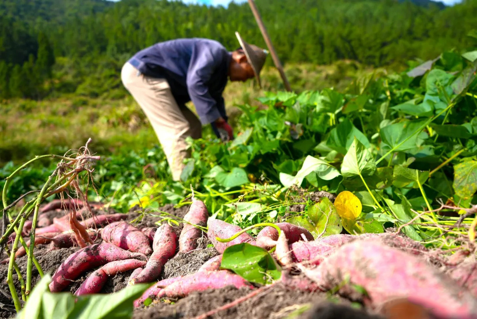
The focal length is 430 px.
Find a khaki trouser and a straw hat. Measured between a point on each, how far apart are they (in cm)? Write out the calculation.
Khaki trouser: at (163, 115), depth ≈ 269.2 cm
Straw hat: at (254, 56), depth ≈ 267.5 cm
Gap in the image plane ≈ 67.2 cm
Depth gap = 269.2 - 267.5 = 1.7 cm
Straight-line distance = √(gap in the image plane² + depth gap²) = √(67.2² + 1.7²) = 67.2 cm
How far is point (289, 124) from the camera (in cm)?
181.0
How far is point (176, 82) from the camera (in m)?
2.75
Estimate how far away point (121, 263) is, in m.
1.31
